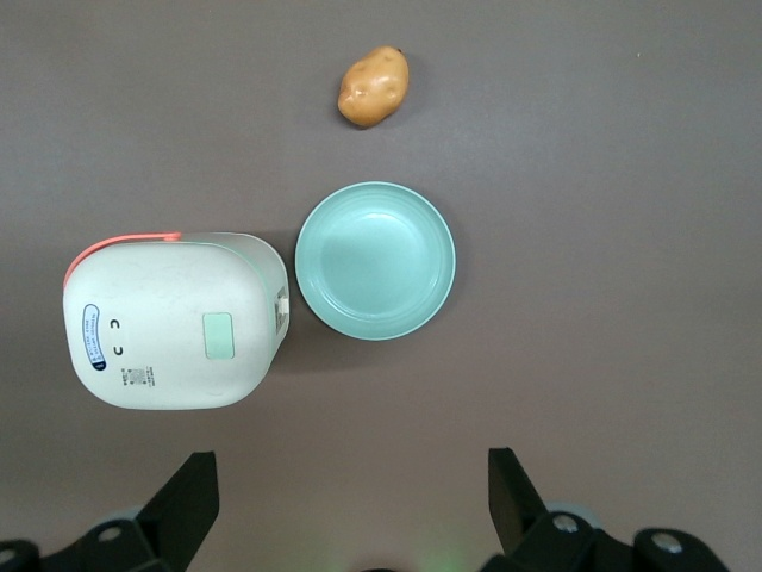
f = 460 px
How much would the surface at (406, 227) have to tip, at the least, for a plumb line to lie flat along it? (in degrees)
83 deg.

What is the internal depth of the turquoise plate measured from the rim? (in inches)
0.6 inches.

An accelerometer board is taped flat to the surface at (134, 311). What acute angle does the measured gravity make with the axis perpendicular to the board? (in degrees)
2 deg.

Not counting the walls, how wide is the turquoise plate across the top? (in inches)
7.3 inches.

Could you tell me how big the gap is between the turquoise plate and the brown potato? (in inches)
2.5 inches.

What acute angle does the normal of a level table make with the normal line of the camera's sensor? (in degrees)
11 deg.

